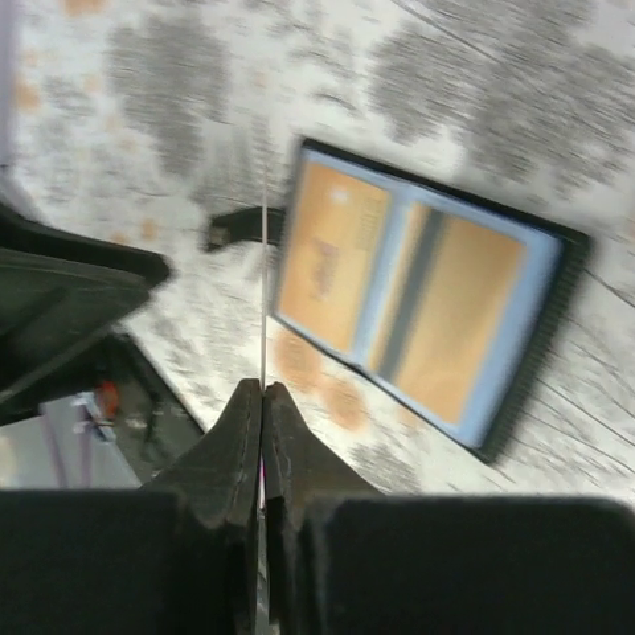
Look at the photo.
Estimate how far from the lens the thing located at 568,285 is. A rough figure will do. Don't use digits. Twenty-one centimetres.
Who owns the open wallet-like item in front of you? I can't tell who owns it from the photo.
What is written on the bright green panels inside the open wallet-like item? The panels inside it are orange-yellow, not bright green, and I can't read any writing on them.
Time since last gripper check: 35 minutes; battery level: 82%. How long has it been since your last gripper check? It has been 35 minutes since my last gripper check.
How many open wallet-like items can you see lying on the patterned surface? Just one.
Would the thing located at 568,285 make it through a 21 centimetres-wide passage? Return a boolean. True
